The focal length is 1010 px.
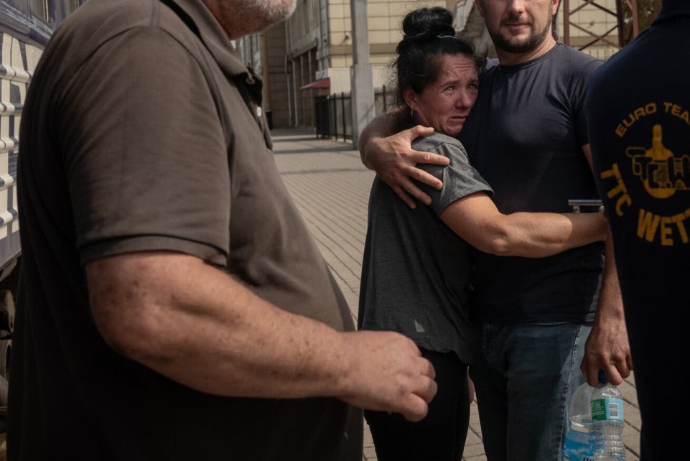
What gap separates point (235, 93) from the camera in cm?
166

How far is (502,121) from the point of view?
113 inches

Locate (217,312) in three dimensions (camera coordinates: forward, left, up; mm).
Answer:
(1484, 183, -119)

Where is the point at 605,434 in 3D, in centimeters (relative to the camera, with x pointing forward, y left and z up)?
(334, -87, -68)

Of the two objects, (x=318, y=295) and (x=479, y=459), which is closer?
(x=318, y=295)

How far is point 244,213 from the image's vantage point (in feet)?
5.31

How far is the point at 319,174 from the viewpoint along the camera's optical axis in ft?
68.0

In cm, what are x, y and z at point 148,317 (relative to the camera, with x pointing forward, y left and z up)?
(145, 27, -12)

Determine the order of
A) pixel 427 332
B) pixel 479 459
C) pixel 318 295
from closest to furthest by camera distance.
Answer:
pixel 318 295, pixel 427 332, pixel 479 459

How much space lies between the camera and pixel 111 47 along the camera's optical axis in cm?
148

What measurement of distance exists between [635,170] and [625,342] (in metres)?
1.02

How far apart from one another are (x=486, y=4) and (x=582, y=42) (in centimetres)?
3965

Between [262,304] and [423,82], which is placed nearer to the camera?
[262,304]

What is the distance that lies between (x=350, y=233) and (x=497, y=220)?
9.08 metres

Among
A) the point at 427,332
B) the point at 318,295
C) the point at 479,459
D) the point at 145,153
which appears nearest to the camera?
the point at 145,153

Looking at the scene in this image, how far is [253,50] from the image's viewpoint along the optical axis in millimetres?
57598

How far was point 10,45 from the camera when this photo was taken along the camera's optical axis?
427cm

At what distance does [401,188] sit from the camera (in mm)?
2730

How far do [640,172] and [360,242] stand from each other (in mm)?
9154

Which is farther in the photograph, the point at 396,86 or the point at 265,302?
the point at 396,86

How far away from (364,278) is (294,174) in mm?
18004

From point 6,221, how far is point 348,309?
2.43 m

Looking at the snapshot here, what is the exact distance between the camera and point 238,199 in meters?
1.61
